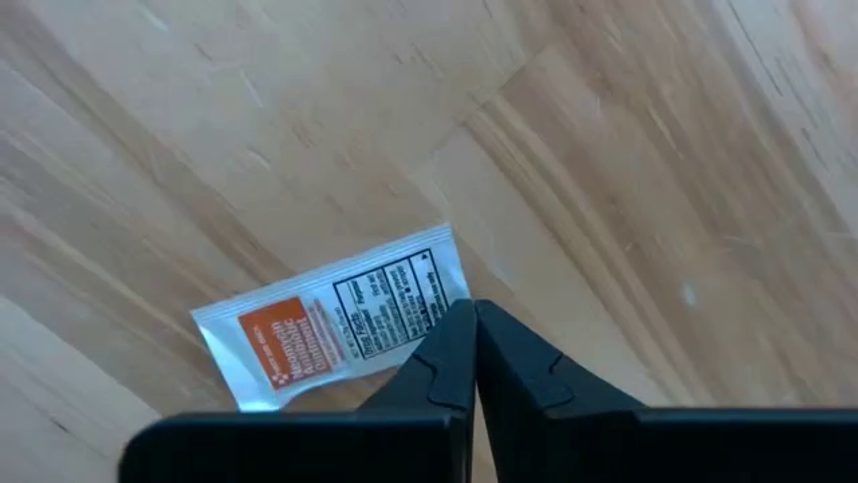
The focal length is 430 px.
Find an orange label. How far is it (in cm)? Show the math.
Pixel: (284, 342)
Endpoints: (268, 306), (301, 378)
Apparent size = √((301 - 268)² + (378 - 306)²) = 79 px
Physical size ≈ 2.0 cm
Depth = focal length · physical size / apparent size = 430 · 2.0 / 79 = 10.9 cm
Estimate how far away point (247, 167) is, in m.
0.093
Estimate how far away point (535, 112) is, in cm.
9.3
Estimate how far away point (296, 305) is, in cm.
10.1
